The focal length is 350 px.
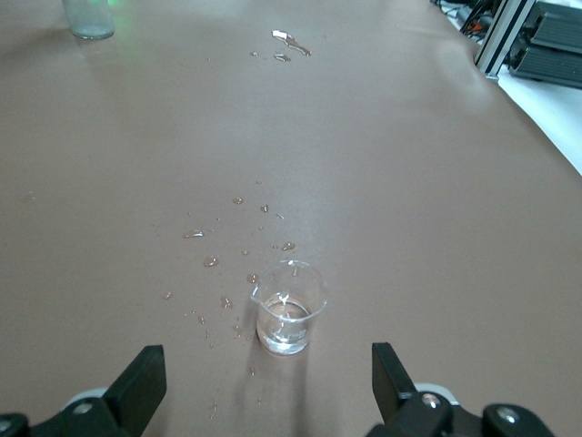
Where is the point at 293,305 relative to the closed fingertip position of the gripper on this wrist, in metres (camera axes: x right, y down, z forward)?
(0.011, 0.015, 0.145)

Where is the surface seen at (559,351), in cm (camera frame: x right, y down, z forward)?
(23.4, 11.5, 30.5)

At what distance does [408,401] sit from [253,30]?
80.9 cm

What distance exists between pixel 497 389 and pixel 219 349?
0.731ft

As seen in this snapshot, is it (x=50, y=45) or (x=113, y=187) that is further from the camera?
(x=50, y=45)

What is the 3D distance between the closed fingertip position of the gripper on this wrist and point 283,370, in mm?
119

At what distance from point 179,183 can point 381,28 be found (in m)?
0.73

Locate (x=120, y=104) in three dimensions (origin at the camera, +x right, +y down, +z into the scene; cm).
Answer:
(-24.6, -16.5, 49.8)

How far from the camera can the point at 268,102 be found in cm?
54.6

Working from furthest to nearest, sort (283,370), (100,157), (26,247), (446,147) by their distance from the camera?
(446,147) > (100,157) > (26,247) > (283,370)

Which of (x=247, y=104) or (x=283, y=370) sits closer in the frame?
(x=283, y=370)

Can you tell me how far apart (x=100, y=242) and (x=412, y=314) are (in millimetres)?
297

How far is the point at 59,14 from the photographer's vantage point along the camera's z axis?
27.53 inches

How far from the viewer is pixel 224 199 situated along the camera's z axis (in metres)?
0.39

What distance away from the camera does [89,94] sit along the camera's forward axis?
50.7cm

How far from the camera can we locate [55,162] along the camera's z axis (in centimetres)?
39.9

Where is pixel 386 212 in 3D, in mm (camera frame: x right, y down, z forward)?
(107, -8, 402)

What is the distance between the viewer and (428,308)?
1.055 ft

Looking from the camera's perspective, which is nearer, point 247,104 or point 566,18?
point 247,104

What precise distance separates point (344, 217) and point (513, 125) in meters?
0.40

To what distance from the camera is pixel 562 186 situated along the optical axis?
477 mm

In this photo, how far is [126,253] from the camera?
0.33m

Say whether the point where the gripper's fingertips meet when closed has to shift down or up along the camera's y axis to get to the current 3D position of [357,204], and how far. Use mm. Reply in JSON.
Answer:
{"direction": "up", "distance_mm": 78}

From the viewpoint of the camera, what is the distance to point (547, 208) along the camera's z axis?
17.35 inches

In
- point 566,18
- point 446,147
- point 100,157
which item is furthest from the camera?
point 566,18

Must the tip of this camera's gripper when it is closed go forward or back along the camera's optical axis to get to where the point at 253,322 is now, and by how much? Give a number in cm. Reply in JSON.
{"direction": "forward", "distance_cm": 13.0}

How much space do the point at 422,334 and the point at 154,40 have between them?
68.2 centimetres
